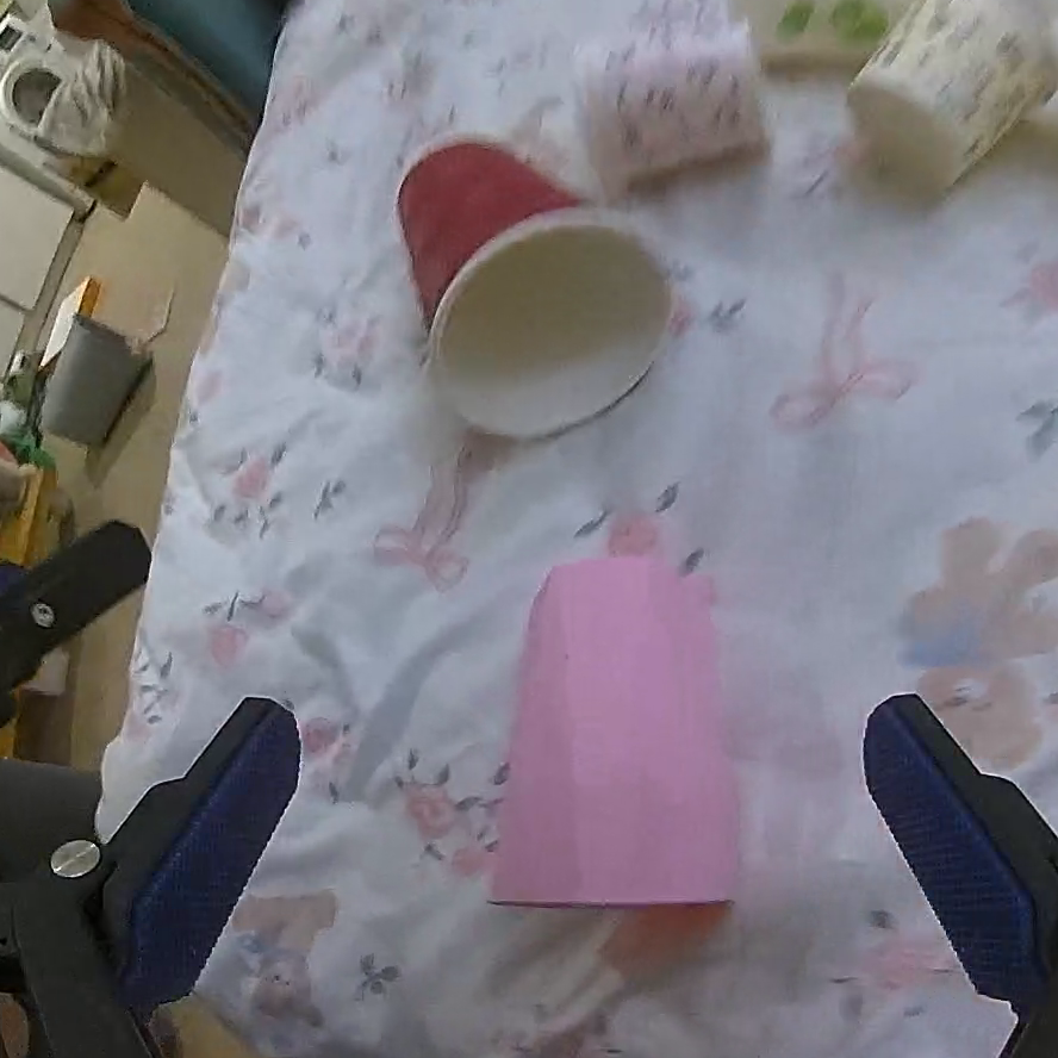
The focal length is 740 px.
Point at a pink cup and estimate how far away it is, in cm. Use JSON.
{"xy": [620, 802], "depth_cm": 16.2}
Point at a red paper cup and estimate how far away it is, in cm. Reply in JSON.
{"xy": [547, 307], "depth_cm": 24.1}
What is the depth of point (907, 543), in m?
0.209
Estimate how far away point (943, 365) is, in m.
0.222
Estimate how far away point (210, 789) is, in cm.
8.4
